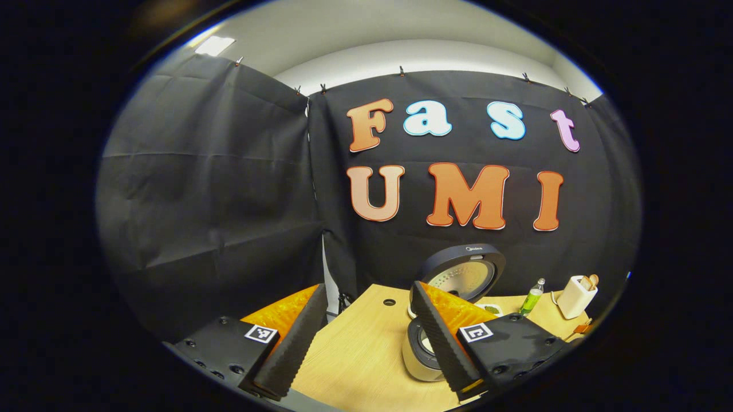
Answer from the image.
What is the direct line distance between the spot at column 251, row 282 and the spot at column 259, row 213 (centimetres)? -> 35.6
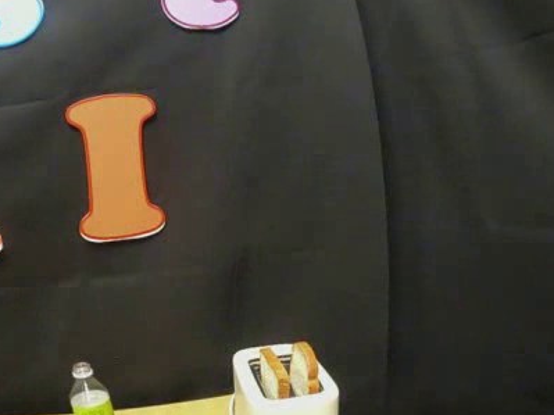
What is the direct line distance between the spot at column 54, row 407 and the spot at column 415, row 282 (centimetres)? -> 81.8
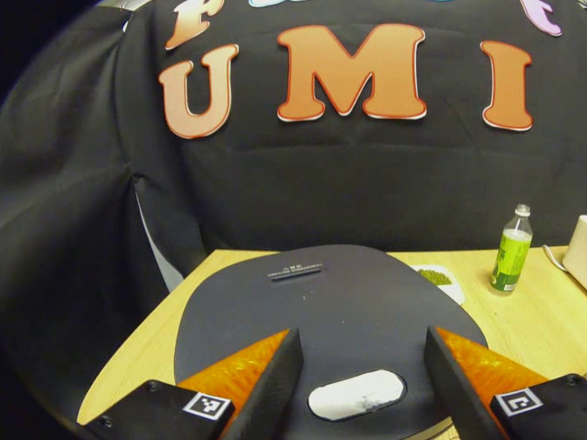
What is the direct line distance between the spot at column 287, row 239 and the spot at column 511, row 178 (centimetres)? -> 66.6
